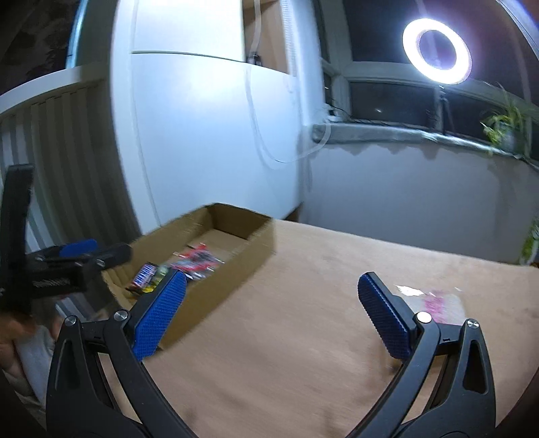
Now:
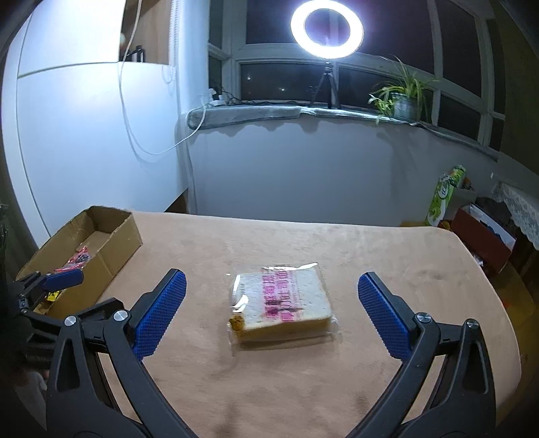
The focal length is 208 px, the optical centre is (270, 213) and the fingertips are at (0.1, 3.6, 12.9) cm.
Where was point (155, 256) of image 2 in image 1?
[293, 269]
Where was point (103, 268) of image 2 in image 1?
[235, 273]
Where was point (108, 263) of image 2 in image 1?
[242, 269]
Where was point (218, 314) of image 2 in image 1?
[368, 337]
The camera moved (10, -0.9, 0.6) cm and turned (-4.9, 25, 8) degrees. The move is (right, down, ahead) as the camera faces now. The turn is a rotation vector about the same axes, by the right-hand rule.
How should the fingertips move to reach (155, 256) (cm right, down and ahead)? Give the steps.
In image 1: (293, 269)
Lens distortion: too large to triangulate
Depth ≈ 30.3 cm
Right of the camera ≈ -19.2 cm
Down from the camera ≈ 7.2 cm
Offset = (right, down, depth) - fingertips = (-19.2, 7.2, 30.3) - (0.1, 3.6, 12.9) = (-19.3, 3.6, 17.4) cm
Between the fingers? no
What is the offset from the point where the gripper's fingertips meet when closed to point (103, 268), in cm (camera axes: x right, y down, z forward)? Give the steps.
In image 1: (235, 273)
Lens distortion: too large to triangulate
Depth ≈ 22.5 cm
Right of the camera ≈ -24.6 cm
Down from the camera ≈ 8.1 cm
Offset = (right, down, depth) - fingertips = (-24.6, 8.1, 22.5) - (0.1, 3.6, 12.9) = (-24.7, 4.5, 9.6) cm
Between the fingers? no
